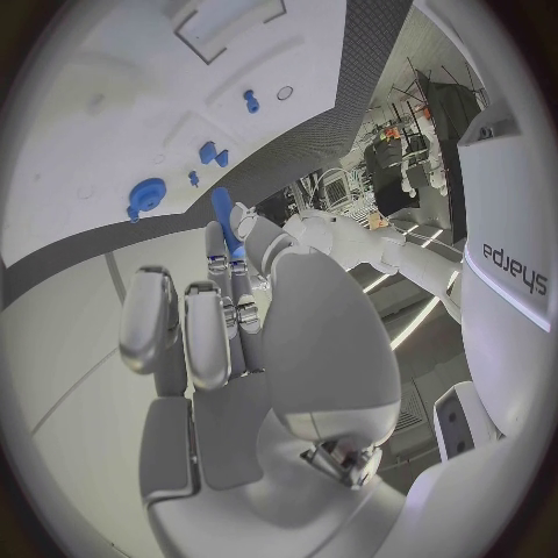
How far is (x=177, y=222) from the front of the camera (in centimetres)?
40.0

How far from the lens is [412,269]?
34.9 centimetres

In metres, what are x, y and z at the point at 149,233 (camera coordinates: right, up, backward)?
(-0.332, 0.097, -0.335)

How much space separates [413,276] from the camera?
13.81 inches

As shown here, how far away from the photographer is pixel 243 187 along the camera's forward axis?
43.1 centimetres

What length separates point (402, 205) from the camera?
207.2cm

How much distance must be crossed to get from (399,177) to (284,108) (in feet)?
9.395

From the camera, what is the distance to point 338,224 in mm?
329

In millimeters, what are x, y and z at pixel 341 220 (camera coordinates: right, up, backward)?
(155, 107, -333)

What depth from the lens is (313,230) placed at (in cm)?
30.6

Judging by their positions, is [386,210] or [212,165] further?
[386,210]

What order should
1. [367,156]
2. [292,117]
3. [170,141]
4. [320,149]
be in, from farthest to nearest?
1. [367,156]
2. [320,149]
3. [292,117]
4. [170,141]

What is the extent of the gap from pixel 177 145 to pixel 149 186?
6.9 cm

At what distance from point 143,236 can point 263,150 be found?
35.1 centimetres

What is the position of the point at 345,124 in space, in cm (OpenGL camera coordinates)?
(17.6, 30.1, -28.9)

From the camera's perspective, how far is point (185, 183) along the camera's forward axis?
245mm

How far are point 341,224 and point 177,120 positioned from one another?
0.337m

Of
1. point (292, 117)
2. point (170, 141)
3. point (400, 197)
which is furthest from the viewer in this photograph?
point (400, 197)

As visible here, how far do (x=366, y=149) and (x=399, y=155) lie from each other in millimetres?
398

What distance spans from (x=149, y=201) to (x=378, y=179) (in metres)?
2.825

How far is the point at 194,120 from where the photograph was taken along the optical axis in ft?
0.430

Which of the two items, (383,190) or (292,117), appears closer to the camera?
(292,117)

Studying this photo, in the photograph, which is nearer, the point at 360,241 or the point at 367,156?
the point at 360,241
